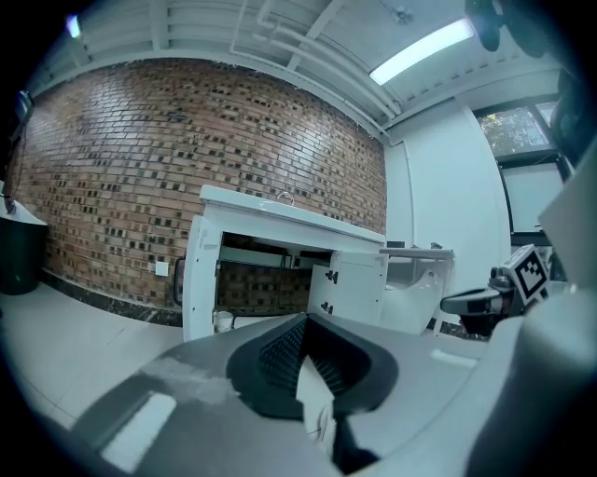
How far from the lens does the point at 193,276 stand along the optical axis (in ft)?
0.710

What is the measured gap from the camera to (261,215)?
0.529 meters

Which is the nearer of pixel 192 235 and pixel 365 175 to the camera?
pixel 192 235

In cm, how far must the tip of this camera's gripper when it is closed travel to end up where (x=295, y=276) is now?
101.4

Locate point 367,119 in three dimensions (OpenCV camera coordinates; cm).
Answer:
(89.7, -164.9, 144.7)

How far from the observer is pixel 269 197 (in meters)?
1.011

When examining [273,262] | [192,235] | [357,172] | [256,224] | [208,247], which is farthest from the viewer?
[357,172]

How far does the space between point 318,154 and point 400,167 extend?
119.5 cm

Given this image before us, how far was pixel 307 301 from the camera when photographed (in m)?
1.152

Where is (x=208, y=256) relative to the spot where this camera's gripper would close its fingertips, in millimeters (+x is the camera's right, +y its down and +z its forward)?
(-248, -13, 214)

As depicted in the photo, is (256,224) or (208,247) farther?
(256,224)

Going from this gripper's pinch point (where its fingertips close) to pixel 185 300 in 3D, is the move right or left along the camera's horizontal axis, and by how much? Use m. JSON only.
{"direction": "left", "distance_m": 0.216}

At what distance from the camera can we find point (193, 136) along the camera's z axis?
0.739 meters

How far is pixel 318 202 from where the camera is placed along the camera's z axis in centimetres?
121.4

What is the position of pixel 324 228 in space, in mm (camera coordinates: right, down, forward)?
(105, -58, 644)

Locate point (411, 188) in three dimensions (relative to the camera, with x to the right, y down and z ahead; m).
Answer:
(1.309, -0.627, 1.366)

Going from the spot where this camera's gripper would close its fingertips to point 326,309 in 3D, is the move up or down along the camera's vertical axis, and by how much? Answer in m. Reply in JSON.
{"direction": "down", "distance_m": 0.314}

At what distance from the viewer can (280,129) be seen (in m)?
1.038

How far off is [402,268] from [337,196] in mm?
1078

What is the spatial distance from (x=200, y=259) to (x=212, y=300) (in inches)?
10.45

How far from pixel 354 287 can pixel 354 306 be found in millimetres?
80

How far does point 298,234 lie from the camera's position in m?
0.600

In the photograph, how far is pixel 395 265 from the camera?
144.2 cm

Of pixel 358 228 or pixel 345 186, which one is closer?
pixel 358 228

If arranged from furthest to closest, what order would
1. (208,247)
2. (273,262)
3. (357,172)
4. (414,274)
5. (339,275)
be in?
(357,172)
(414,274)
(273,262)
(339,275)
(208,247)

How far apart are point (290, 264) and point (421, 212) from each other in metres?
1.504

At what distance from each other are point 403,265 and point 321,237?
1.292 m
